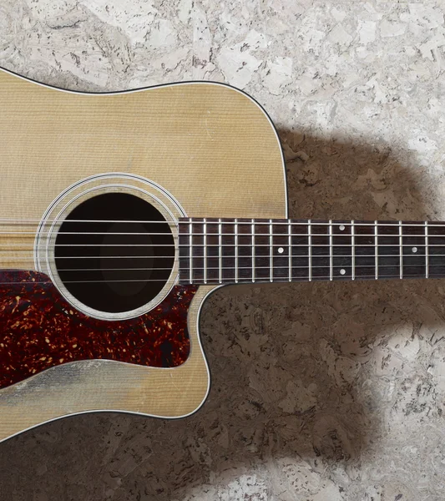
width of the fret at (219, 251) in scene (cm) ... 0.3
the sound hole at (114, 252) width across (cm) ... 10.5
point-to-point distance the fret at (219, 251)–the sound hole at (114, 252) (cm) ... 11.0
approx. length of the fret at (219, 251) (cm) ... 5.5
